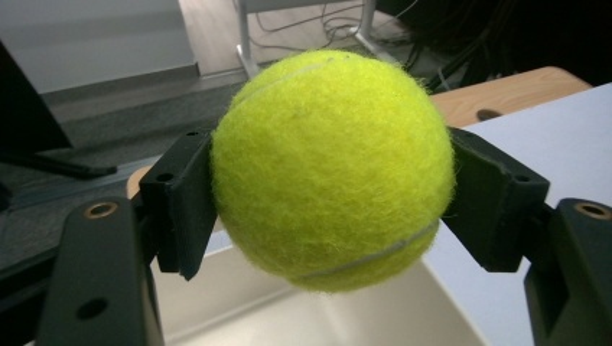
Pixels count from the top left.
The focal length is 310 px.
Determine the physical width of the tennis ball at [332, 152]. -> 5.5cm
